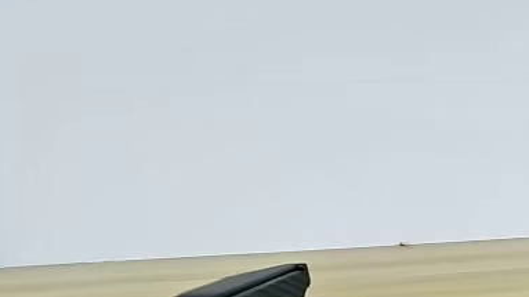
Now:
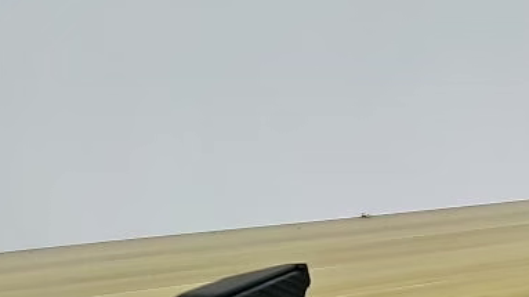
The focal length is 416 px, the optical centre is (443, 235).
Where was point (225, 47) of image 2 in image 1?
[273, 69]
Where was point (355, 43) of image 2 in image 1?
[405, 68]
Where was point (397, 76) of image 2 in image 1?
[446, 103]
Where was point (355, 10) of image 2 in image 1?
[408, 35]
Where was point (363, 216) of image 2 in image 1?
[400, 244]
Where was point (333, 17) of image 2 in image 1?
[384, 41]
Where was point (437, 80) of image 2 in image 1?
[488, 109]
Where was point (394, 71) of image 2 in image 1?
[444, 98]
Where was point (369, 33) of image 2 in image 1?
[420, 59]
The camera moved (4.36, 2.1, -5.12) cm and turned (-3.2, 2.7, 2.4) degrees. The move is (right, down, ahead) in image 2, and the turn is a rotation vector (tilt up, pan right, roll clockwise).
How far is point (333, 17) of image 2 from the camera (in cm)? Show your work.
Match in image 1: (384, 41)
Lens distortion: small
With the camera's turn undone = (384, 41) rotated by (3.2, -2.7, -2.4) degrees = (353, 13)
Shift in x = 353 - 333 = 20 px
Pixels from centre = 353 - 443 = -90 px
Depth = (focal length * move right - pixels from centre * move ahead) / shift = (416 * 4.36 - (-90) * (-5.12)) / 20 = (1813.76 - 460.8) / 20 = 1352.96 / 20 = 67.6 cm
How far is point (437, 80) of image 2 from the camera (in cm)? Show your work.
Match in image 1: (488, 109)
Lens distortion: small
With the camera's turn undone = (488, 109) rotated by (3.2, -2.7, -2.4) degrees = (463, 82)
Shift in x = 463 - 437 = 26 px
Pixels from centre = 463 - 443 = 20 px
Depth = (focal length * move right - pixels from centre * move ahead) / shift = (416 * 4.36 - 20 * (-5.12)) / 26 = (1813.76 - (-102.4)) / 26 = 1916.16 / 26 = 73.7 cm
